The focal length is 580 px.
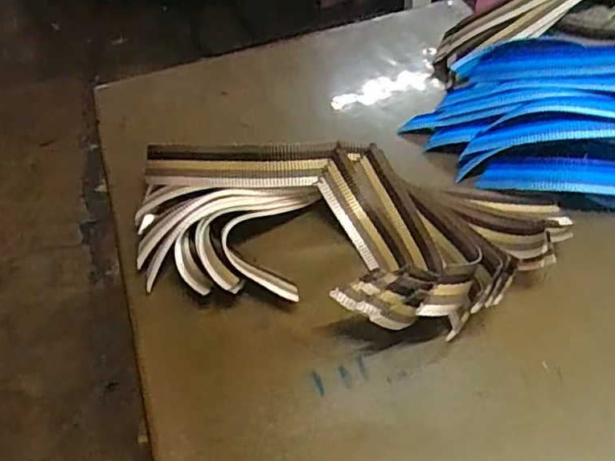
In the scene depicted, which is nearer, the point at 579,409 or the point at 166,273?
the point at 579,409

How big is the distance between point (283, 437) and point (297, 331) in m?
0.073

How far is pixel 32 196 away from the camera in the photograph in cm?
167.2

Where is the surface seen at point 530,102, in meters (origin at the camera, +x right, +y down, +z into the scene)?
(0.179, -0.103, 0.458)

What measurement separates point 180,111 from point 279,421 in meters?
0.475

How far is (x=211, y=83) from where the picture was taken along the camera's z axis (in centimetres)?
67.1

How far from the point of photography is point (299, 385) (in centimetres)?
36.2

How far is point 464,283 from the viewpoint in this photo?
0.351 metres

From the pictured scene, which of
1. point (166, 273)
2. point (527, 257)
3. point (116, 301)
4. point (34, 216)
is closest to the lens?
point (527, 257)

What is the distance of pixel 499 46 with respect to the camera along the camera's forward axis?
0.528 m

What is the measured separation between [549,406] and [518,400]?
1.8cm

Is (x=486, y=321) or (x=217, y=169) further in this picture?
(x=217, y=169)

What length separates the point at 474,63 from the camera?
1.736 ft

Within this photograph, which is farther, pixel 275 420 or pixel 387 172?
pixel 387 172

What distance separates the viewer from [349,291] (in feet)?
1.150

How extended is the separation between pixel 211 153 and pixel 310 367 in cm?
17.7

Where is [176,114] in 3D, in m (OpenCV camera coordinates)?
(-0.163, -0.144, 0.724)

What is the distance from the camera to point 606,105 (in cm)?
44.8

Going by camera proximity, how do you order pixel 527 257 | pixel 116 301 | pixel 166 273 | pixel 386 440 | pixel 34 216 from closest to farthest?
pixel 386 440, pixel 527 257, pixel 166 273, pixel 116 301, pixel 34 216

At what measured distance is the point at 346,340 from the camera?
0.381 m

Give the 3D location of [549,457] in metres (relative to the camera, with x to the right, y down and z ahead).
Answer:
(0.136, 0.128, 0.320)

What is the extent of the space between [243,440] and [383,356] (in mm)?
101

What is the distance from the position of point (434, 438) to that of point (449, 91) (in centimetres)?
34.1
